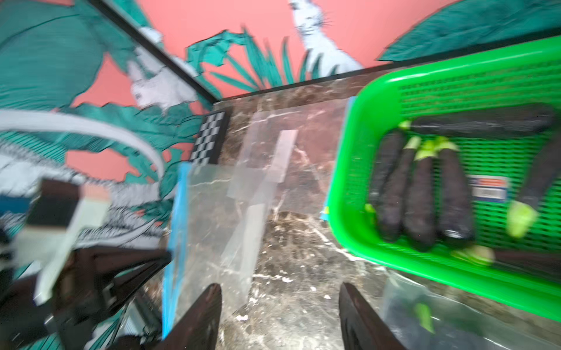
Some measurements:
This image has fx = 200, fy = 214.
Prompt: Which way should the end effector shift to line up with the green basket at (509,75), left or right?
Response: right

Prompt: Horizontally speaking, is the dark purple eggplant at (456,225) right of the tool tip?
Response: yes

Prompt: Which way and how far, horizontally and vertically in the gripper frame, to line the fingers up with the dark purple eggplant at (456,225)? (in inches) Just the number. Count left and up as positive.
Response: -8.8, -2.8

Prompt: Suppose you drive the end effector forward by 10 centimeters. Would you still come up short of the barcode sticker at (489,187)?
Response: yes

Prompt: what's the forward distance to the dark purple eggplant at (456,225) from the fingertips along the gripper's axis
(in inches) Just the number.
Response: 5.4

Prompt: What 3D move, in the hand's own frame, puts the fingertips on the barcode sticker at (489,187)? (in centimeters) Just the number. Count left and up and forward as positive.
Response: -28.9, -4.1, 17.6

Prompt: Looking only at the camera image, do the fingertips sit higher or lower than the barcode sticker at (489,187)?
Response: lower

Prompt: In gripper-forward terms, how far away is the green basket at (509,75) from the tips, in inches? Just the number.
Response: 8.2

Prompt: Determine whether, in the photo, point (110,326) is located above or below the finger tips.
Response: below

